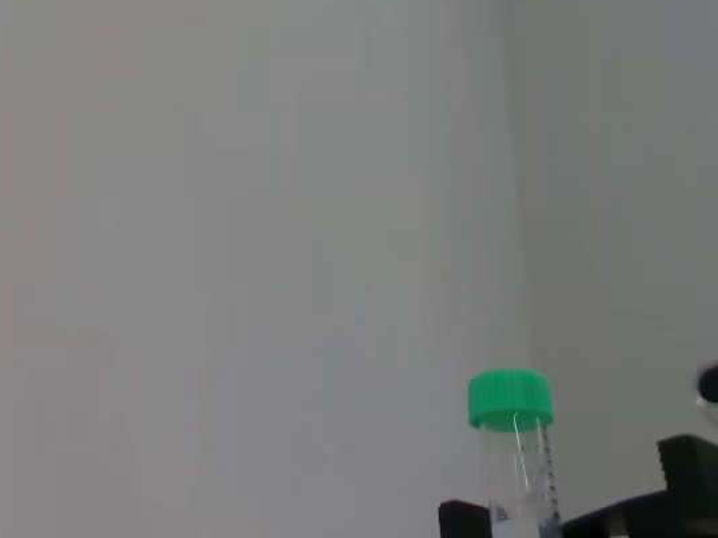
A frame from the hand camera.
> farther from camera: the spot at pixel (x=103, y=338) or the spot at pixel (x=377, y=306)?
spot at pixel (x=377, y=306)
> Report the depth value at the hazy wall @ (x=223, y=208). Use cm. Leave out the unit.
58.1
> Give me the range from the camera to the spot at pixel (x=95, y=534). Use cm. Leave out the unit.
47.2
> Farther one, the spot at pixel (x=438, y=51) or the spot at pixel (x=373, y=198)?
spot at pixel (x=438, y=51)
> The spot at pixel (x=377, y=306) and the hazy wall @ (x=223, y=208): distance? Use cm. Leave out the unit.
16.7
